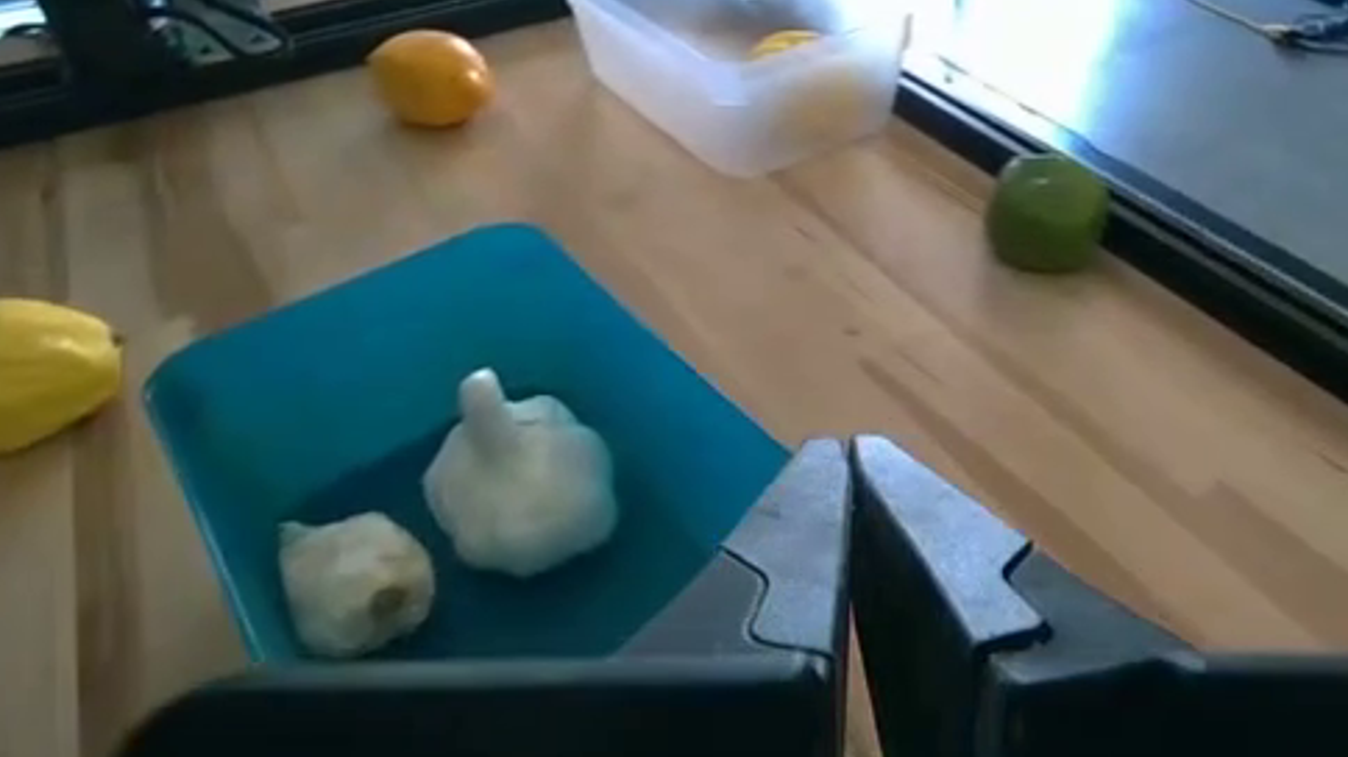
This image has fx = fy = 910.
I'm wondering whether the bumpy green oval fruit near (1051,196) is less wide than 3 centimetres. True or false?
false
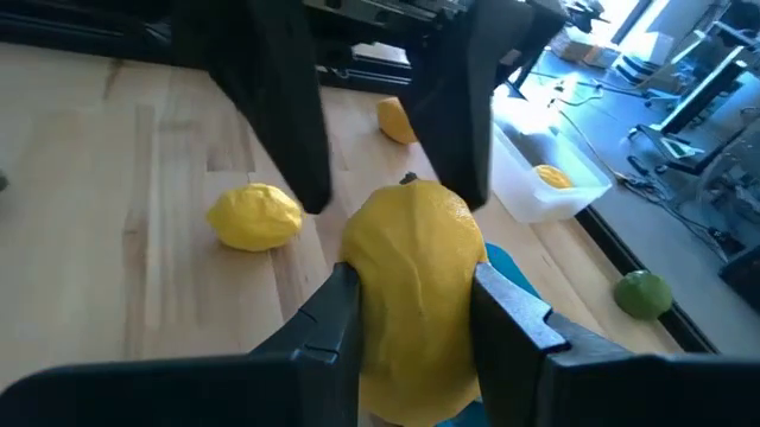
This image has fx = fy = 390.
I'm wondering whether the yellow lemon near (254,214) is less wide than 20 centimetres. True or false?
true
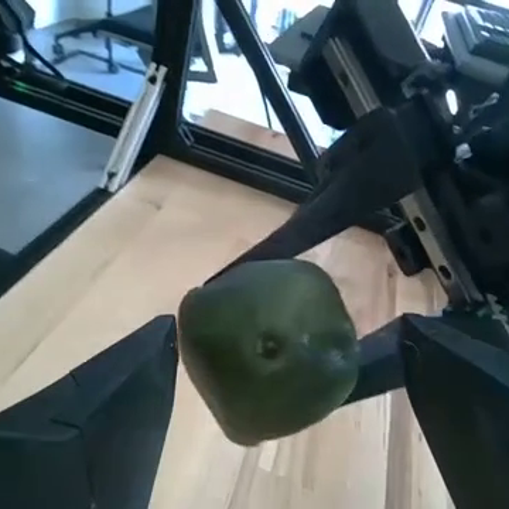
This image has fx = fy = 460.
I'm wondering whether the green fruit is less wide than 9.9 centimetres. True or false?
true
